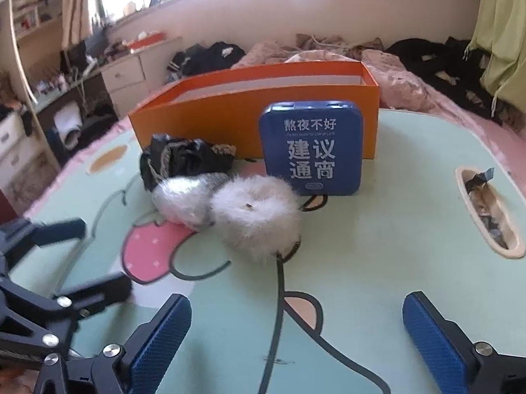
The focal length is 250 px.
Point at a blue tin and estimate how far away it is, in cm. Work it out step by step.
Position in the image: (313, 148)
Opposite edges: (262, 150), (364, 150)
Apparent size = 364 - 262 = 102 px
True size ≈ 6.7 cm
Depth = focal length × true size / apparent size = 250 × 6.7 / 102 = 16.4 cm
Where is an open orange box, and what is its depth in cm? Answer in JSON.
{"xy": [230, 107], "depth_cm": 19.5}
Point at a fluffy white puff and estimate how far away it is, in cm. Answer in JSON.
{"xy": [254, 214], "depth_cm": 12.9}
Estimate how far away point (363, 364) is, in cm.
9.6
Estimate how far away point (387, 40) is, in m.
0.925
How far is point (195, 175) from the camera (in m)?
0.169
